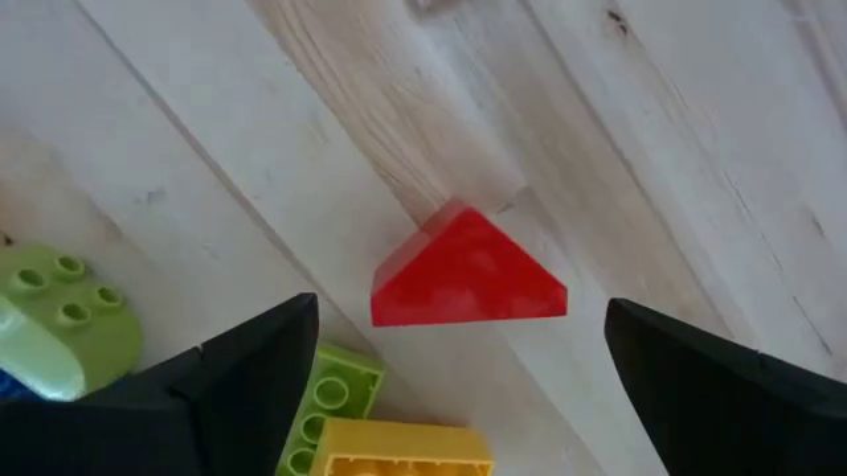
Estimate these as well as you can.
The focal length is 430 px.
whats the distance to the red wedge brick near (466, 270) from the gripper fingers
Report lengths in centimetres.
My estimate: 2.5 cm.
